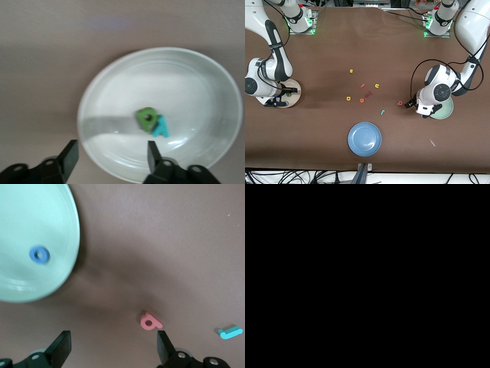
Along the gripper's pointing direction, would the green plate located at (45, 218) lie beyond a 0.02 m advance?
Yes
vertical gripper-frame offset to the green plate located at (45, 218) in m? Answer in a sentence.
Relative to where the jaws point in the wrist view, the green plate located at (45, 218) is 0.14 m up.
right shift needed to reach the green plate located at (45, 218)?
No
